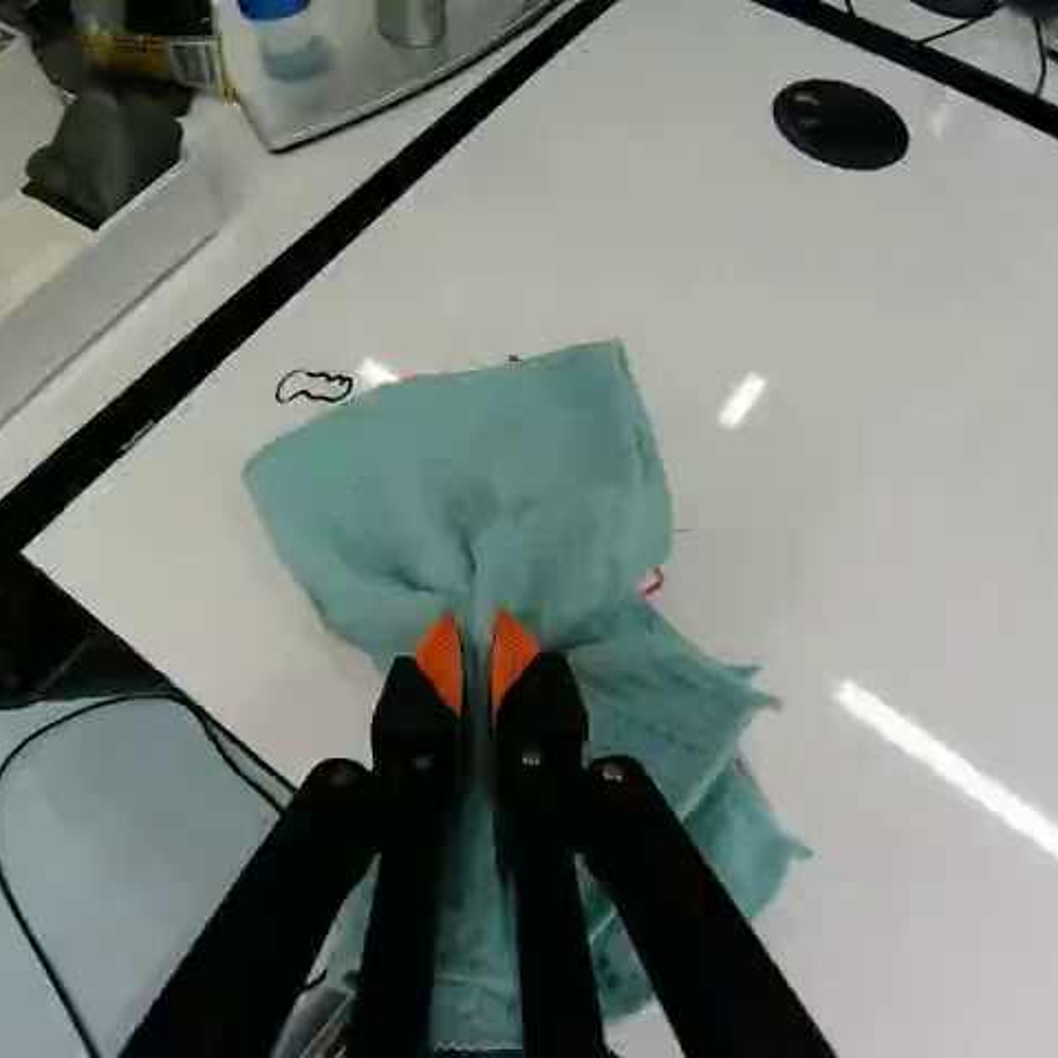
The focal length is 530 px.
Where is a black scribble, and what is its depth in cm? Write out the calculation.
Position in the image: (322, 386)
Endpoints: (278, 387), (353, 384)
Apparent span = √((353 − 278)² + (387 − 384)²) = 75 px
Physical span ≈ 3.8 cm
Distance = focal length × physical span / apparent span = 530 × 3.8 / 75 = 26.9 cm
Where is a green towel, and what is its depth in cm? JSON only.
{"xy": [366, 508], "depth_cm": 21.4}
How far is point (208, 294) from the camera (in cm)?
35.0
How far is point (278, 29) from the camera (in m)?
0.402
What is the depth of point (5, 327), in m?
0.288
